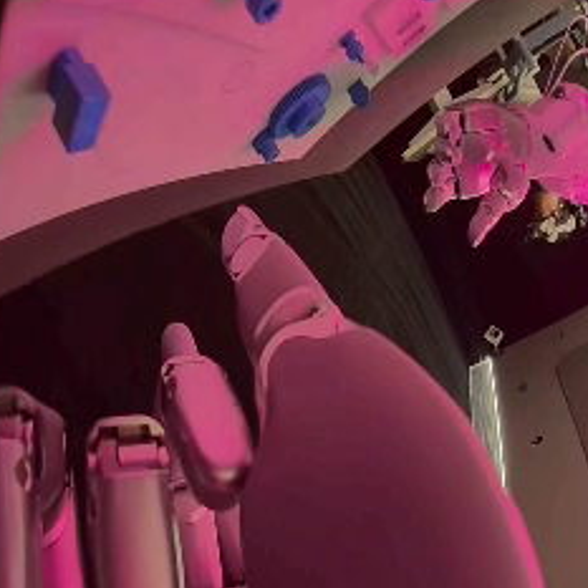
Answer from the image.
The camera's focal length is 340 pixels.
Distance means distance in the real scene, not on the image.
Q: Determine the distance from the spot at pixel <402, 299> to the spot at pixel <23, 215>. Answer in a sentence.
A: The spot at pixel <23, 215> lies at a distance from the spot at pixel <402, 299> of about 76.0 in.
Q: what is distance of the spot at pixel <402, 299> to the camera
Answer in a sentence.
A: Measured from the camera, the spot at pixel <402, 299> is 75.4 in away.
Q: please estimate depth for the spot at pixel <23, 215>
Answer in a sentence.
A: The distance from the camera to the spot at pixel <23, 215> is 5.6 in.
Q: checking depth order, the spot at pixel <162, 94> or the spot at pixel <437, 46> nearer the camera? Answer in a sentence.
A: Comparing how far the spot at pixel <162, 94> and the spot at pixel <437, 46> are from the camera, the nearer is the spot at pixel <162, 94>.
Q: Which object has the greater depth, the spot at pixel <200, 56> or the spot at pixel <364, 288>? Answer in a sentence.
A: Comparing the spot at pixel <364, 288> and the spot at pixel <200, 56>, the more distant object is the spot at pixel <364, 288>.
